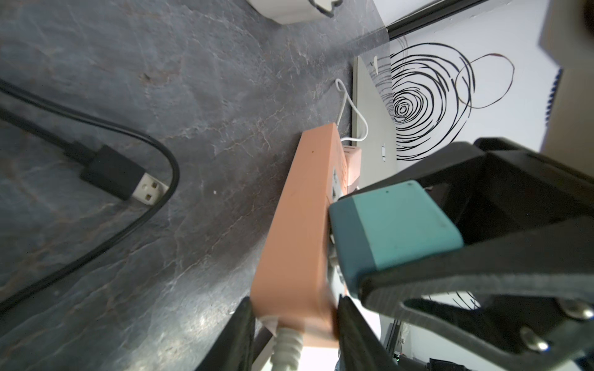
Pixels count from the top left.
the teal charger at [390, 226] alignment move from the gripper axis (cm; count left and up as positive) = [-4.0, 3.5]
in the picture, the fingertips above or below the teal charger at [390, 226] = below
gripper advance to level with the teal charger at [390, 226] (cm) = 0.8
